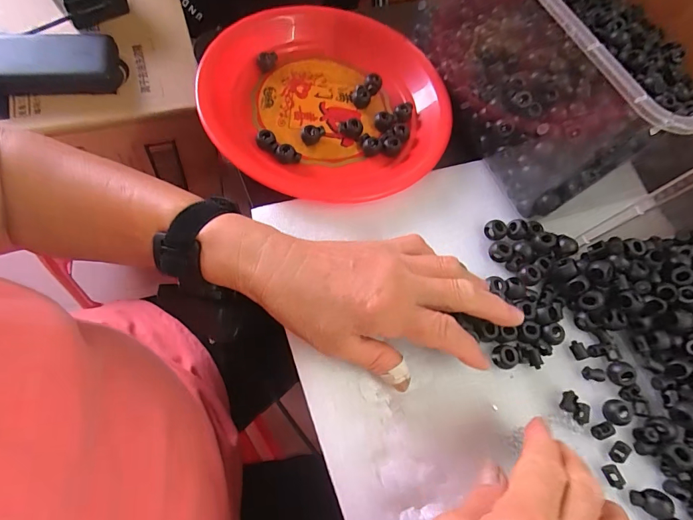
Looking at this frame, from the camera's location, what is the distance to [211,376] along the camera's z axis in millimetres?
418

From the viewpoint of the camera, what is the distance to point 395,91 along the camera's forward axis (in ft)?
1.34

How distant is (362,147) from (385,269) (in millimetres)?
162

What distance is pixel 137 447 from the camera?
241 mm

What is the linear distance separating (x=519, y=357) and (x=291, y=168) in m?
0.24

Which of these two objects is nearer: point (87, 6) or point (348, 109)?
point (348, 109)

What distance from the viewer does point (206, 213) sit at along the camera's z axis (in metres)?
0.27

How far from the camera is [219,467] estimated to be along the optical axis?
13.59 inches

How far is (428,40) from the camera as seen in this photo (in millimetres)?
424

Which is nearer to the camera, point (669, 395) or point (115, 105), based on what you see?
point (669, 395)

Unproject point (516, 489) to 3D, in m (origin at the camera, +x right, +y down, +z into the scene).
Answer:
(0.084, 0.115, 0.205)

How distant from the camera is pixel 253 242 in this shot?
10.09 inches

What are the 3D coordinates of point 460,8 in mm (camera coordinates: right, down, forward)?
(116, -260, 424)

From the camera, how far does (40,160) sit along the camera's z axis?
266 mm

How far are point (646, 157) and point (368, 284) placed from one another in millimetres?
271

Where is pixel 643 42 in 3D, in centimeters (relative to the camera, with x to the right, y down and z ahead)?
(28.2, -20.8, 40.4)

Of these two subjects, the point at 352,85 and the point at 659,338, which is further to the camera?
the point at 352,85

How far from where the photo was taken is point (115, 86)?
1.444 ft

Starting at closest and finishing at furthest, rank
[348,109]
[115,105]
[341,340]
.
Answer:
[341,340] → [348,109] → [115,105]

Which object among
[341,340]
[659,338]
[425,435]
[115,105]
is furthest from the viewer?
[115,105]

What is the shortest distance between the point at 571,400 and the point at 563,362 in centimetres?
3.0

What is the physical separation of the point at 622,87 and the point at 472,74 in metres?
0.16

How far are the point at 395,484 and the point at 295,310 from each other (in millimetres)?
133
